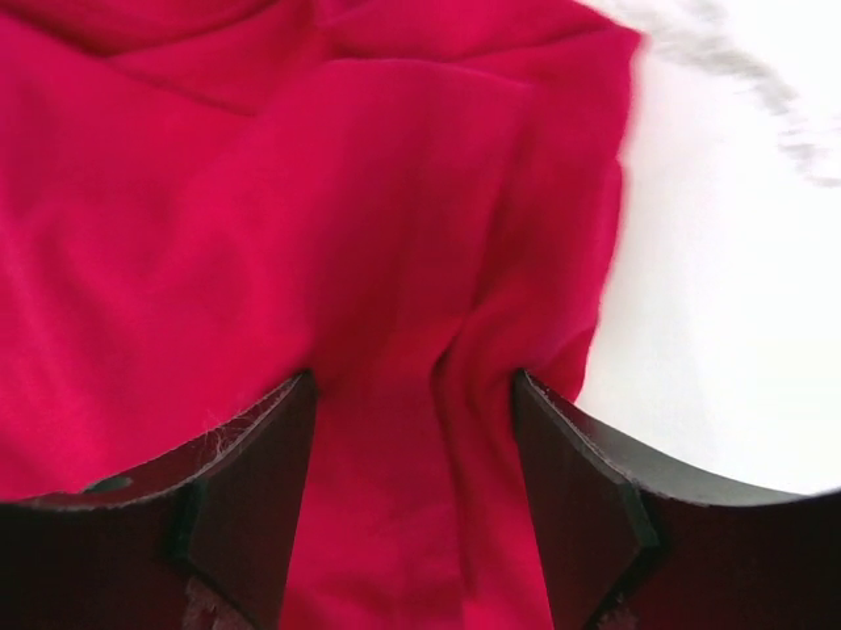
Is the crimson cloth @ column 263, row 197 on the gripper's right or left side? left
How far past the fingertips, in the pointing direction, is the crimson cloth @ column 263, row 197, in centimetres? roughly 3.6 cm
